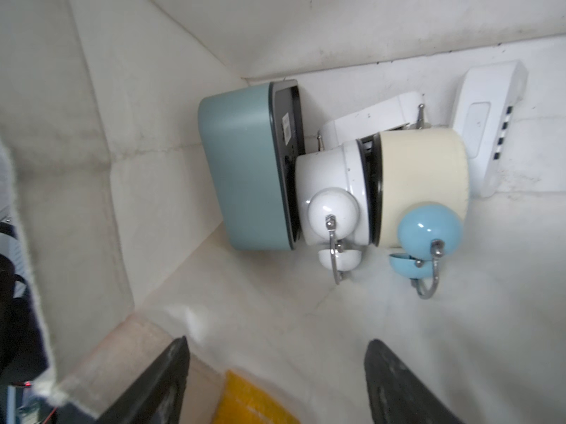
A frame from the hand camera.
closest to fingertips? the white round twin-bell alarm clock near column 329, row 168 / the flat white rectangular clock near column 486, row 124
the white round twin-bell alarm clock

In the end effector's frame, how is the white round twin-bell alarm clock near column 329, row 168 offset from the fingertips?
3.9 cm to the right, 3.7 cm up and 10.8 cm forward

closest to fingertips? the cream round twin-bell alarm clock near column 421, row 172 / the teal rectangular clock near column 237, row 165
the teal rectangular clock

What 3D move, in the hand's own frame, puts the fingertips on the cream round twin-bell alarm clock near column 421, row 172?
9.0 cm to the right, 4.3 cm up and 8.0 cm forward

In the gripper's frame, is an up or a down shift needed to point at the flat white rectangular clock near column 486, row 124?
up

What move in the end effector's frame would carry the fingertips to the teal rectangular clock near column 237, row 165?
2.2 cm to the left, 5.0 cm up and 7.0 cm forward

